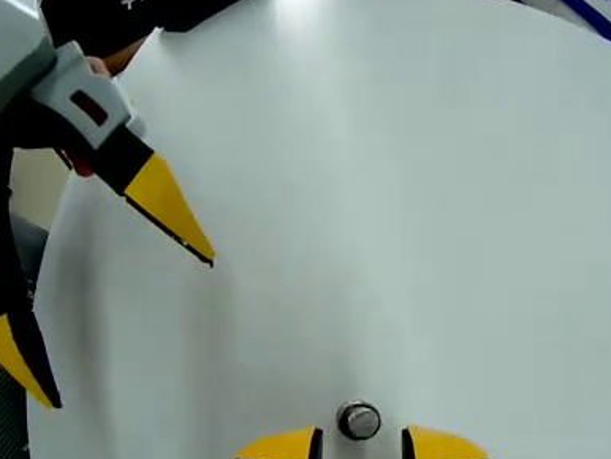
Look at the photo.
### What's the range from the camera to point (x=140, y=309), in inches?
7.5 inches

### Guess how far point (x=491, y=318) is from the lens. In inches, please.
6.8 inches

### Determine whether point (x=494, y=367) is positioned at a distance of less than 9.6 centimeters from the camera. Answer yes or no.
no

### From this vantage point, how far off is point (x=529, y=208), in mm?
212 millimeters

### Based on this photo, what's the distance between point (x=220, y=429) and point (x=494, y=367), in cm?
15.9 centimeters

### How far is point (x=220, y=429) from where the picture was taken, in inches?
6.0 inches

